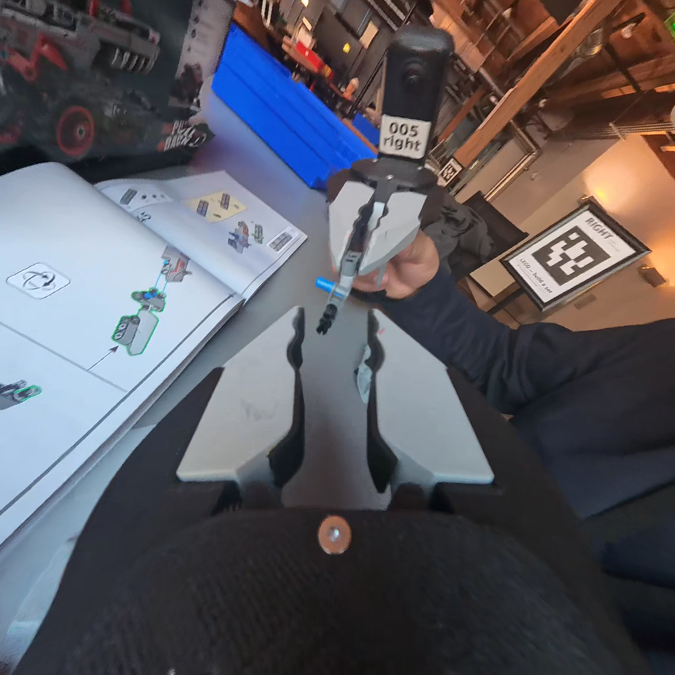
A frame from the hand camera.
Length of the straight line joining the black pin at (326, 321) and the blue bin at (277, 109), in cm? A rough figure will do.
About 53 centimetres.

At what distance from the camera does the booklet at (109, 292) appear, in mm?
About 145 millimetres.

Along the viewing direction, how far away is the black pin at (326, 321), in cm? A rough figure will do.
About 13 centimetres.

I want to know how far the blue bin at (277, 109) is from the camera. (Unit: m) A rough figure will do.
About 0.49 metres.

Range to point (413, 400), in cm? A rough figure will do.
About 8 centimetres.

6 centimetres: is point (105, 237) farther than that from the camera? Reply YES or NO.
YES.

